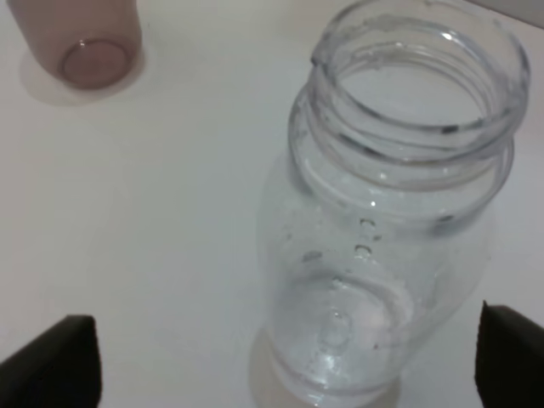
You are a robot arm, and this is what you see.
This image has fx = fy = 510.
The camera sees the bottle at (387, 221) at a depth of 27 cm.
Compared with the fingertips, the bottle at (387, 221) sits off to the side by 6 cm right.
